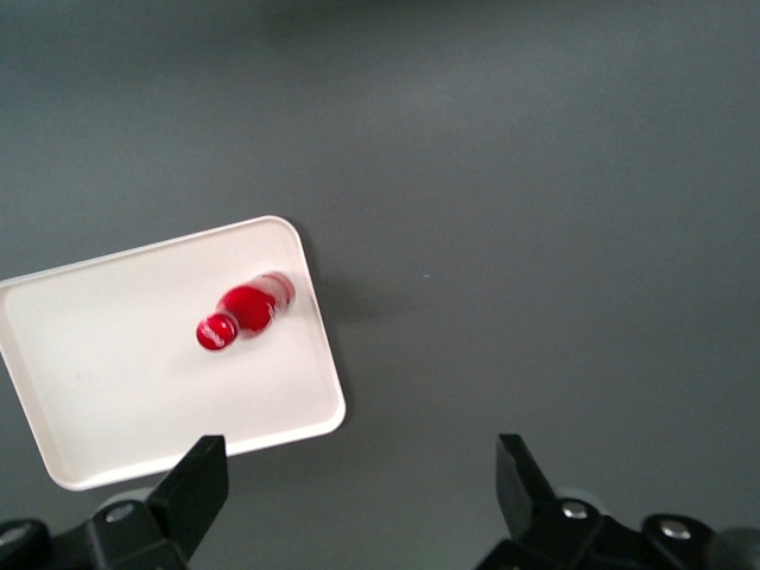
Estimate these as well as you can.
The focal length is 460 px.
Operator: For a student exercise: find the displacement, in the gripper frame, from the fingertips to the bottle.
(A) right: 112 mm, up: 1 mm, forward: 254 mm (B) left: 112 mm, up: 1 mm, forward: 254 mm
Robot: (B) left: 112 mm, up: 1 mm, forward: 254 mm
